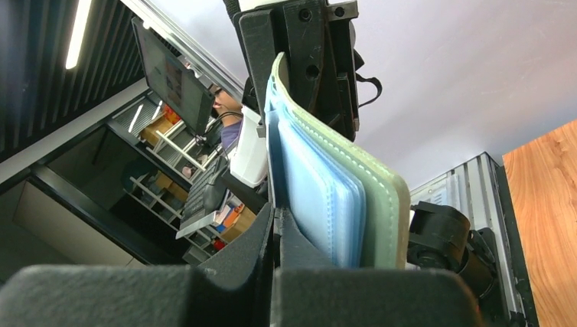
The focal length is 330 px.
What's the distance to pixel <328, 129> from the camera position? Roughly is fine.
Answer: About 10 cm from the camera.
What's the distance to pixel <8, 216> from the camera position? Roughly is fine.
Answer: About 396 cm from the camera.
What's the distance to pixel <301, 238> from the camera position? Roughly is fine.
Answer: About 10 cm from the camera.
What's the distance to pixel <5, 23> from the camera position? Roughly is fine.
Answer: About 231 cm from the camera.
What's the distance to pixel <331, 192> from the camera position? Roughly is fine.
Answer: About 9 cm from the camera.
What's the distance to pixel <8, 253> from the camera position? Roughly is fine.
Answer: About 378 cm from the camera.
